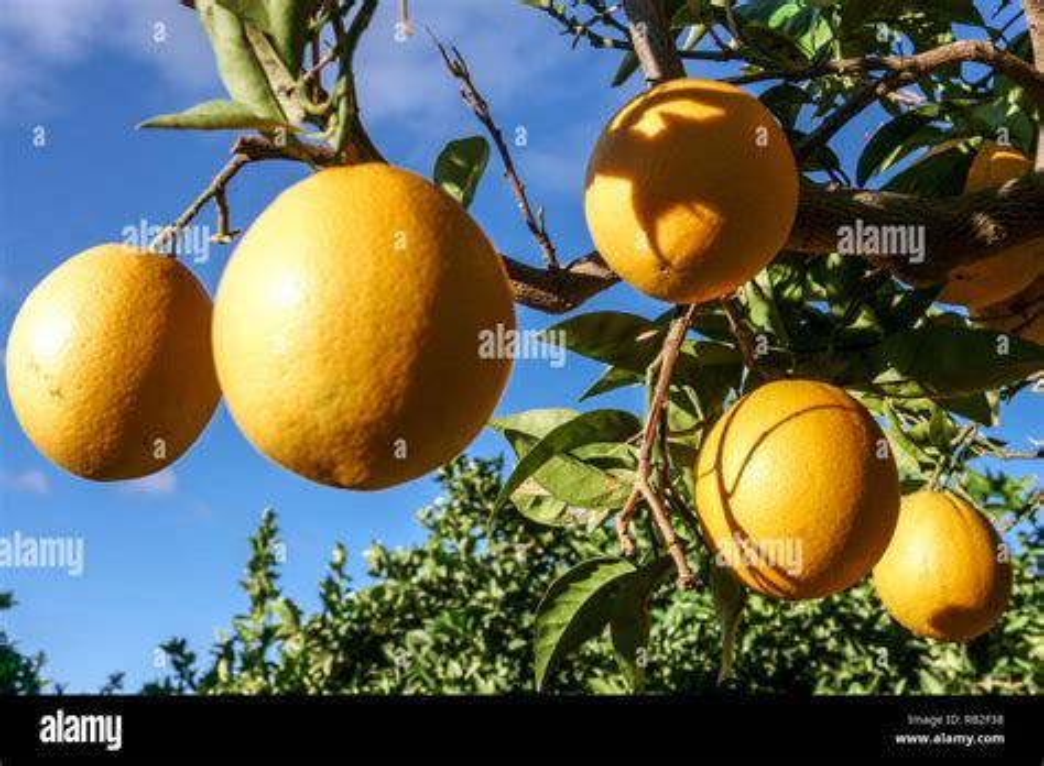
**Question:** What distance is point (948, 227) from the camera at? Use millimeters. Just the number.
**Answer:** 610

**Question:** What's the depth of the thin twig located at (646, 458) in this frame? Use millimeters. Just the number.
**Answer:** 558

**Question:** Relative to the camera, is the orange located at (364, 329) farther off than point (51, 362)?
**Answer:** No

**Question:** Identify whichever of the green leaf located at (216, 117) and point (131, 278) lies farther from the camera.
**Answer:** point (131, 278)

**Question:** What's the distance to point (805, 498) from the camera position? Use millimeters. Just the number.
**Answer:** 553

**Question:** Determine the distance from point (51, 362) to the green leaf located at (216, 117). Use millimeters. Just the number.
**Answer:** 113

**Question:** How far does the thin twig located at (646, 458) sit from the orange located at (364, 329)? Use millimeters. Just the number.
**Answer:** 175

